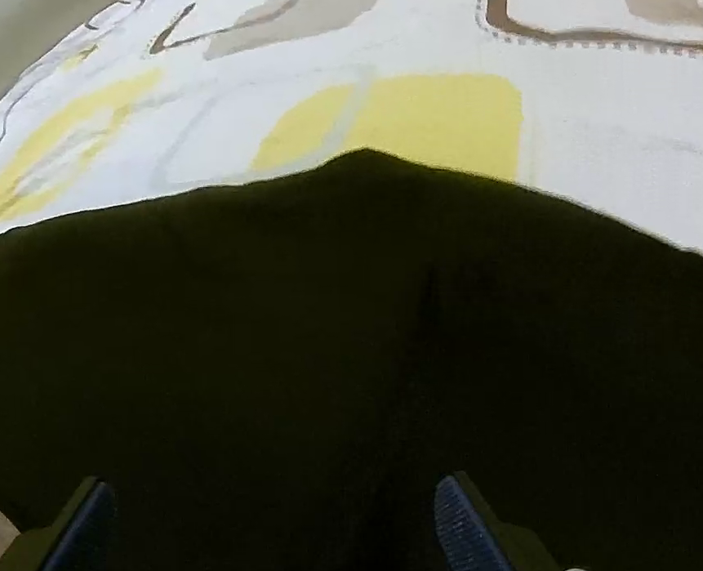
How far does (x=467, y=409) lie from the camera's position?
17.7cm

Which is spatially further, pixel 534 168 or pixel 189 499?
pixel 534 168

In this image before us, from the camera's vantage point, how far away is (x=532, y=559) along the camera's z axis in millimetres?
78

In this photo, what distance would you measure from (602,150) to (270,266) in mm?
195

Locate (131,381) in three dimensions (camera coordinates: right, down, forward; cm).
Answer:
(-10.9, 4.7, 22.8)

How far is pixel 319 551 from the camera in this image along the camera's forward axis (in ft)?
0.521

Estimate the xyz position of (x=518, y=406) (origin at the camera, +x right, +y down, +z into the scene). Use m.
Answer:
(0.062, 0.042, 0.172)

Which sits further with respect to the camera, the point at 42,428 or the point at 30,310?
the point at 30,310

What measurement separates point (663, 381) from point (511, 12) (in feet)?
1.150

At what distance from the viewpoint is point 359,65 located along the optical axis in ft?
1.250

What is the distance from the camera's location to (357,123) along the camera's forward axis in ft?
1.075

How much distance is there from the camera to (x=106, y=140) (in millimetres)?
451

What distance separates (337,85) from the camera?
0.369 meters

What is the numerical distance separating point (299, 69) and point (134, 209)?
203mm

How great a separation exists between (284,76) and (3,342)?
309 millimetres

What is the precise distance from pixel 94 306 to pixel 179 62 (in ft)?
1.226

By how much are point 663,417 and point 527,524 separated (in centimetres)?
6.4

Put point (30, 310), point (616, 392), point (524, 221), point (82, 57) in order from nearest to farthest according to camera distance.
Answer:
point (616, 392) < point (524, 221) < point (30, 310) < point (82, 57)

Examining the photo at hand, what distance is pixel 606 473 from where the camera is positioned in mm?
148

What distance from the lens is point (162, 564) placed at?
16.8 centimetres

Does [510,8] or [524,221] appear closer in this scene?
[524,221]

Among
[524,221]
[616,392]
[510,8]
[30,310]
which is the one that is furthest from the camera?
[510,8]

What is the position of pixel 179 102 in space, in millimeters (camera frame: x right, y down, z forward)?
(-160, -182, 445)
